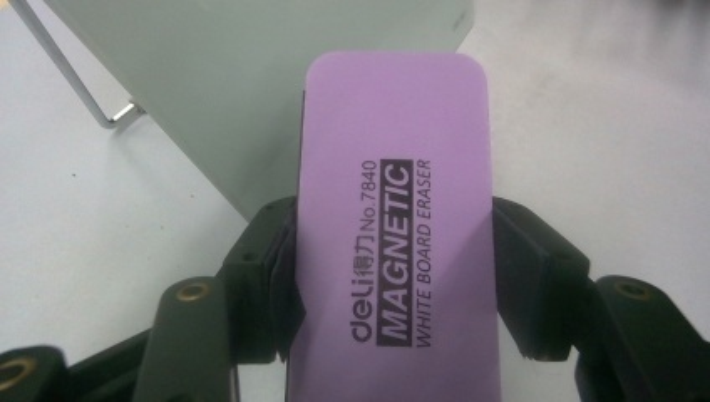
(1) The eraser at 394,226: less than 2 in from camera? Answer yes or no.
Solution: no
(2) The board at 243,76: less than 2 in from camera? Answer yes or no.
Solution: no
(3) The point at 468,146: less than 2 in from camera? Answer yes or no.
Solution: no
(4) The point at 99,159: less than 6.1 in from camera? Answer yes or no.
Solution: no
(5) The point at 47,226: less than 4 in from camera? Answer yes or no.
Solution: no
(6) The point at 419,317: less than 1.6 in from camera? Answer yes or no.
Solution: no
